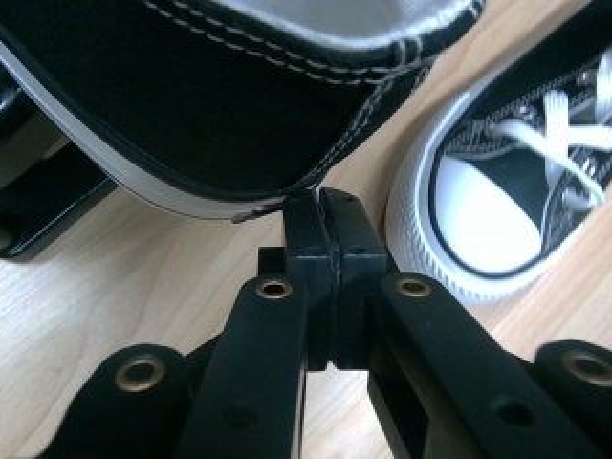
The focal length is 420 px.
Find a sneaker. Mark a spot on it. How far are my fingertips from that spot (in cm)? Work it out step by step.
Where the fingertips would meet: pixel (305, 211), depth ≈ 10.8 cm
Sneaker: pixel (515, 157), depth ≈ 19.0 cm
Ahead = object depth - fingertip depth = 19.0 - 10.8 = 8.2 cm
Right of the fingertips ≈ 10.0 cm
Down from the fingertips ≈ -2.8 cm
Straight-line distance = √(ahead² + right² + down²) = √(8.2² + 10.0² + (-2.8)²) = 13.2 cm
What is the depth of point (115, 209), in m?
0.21
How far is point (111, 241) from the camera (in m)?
0.21
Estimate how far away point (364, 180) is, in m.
0.23
